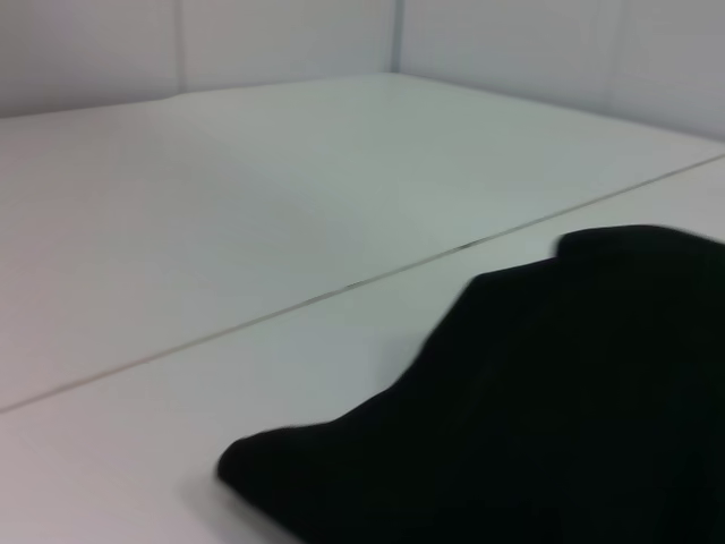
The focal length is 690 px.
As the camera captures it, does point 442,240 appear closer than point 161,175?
Yes

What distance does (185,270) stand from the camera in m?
0.449

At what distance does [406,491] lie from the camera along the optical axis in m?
0.251

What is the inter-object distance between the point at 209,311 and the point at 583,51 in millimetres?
703

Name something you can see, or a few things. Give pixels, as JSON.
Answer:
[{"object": "shirt", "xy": [543, 421]}]

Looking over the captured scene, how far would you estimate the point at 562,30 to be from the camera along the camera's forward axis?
0.915 meters

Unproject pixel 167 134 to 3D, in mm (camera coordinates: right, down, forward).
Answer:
(-205, -155, 756)

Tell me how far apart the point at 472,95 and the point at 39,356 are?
781 millimetres

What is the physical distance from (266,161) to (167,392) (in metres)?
0.387

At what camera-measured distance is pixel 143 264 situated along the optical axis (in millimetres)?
454

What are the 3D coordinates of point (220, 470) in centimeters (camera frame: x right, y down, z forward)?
(-5.4, 7.7, 27.5)

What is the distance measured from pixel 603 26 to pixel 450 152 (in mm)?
316

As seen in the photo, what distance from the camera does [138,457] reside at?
286 millimetres

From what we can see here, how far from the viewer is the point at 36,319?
38.7cm

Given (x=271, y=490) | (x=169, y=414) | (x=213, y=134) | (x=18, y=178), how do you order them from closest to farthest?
(x=271, y=490) < (x=169, y=414) < (x=18, y=178) < (x=213, y=134)

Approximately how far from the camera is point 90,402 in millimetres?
318

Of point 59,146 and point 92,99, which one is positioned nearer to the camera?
point 59,146

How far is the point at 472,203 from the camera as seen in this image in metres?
0.583
